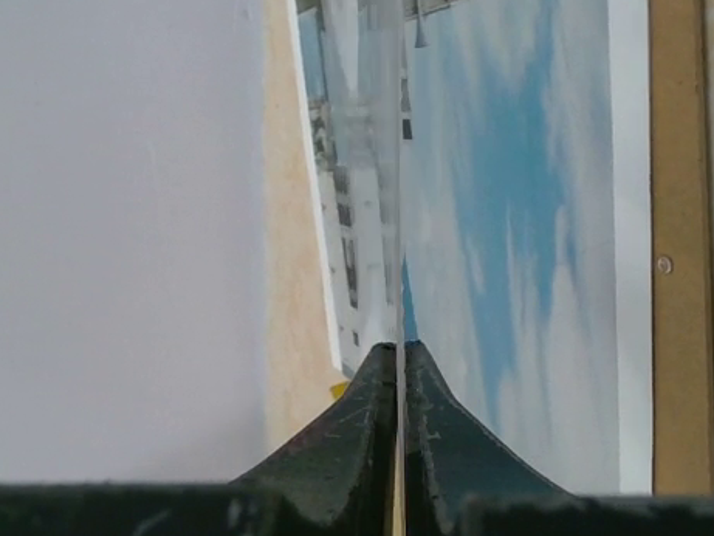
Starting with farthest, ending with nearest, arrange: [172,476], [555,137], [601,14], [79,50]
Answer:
[172,476]
[79,50]
[555,137]
[601,14]

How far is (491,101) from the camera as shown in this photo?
0.769 ft

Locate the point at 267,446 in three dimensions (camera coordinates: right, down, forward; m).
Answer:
(-0.114, 0.231, 0.880)

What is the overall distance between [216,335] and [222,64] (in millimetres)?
316

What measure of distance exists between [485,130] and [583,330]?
0.081m

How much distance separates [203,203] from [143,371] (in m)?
0.226

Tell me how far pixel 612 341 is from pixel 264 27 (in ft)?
1.325

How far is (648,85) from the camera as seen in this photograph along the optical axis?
0.544ft

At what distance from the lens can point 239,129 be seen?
595 millimetres

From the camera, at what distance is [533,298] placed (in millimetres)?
233

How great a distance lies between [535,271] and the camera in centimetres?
23.0

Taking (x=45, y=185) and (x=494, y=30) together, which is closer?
(x=494, y=30)

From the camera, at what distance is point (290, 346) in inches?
24.70

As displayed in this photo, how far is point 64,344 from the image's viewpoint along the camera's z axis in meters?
0.687

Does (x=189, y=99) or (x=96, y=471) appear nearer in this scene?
(x=189, y=99)

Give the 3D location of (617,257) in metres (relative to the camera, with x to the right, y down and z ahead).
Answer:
(0.076, -0.003, 0.189)

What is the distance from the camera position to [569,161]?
0.201 meters

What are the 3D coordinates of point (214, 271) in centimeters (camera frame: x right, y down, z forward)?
(-14.2, 0.4, 69.2)

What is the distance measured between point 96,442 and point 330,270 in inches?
19.37

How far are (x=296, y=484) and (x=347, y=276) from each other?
1.132 feet

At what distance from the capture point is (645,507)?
32mm

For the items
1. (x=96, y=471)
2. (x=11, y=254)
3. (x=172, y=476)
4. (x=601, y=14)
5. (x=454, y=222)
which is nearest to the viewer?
(x=601, y=14)

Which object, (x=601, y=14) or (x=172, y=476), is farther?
(x=172, y=476)
